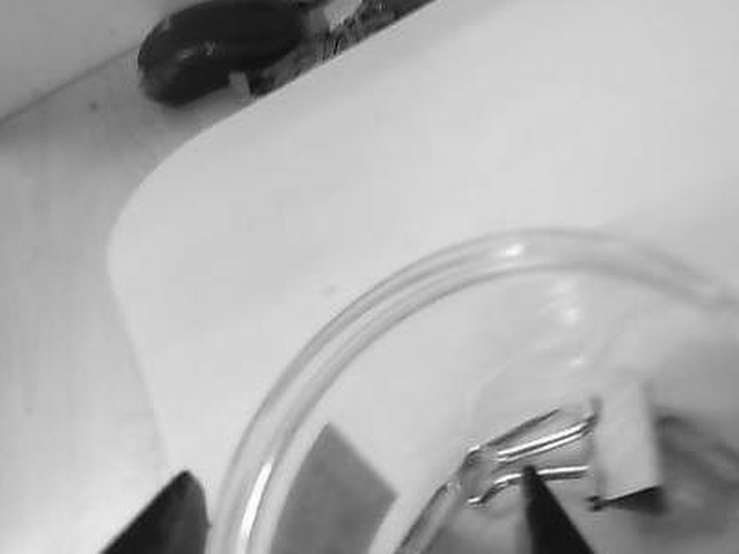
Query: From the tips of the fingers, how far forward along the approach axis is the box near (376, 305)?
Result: about 2.5 inches
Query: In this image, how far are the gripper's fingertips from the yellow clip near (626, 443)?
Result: about 4.0 inches
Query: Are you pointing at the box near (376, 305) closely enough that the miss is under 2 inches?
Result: yes
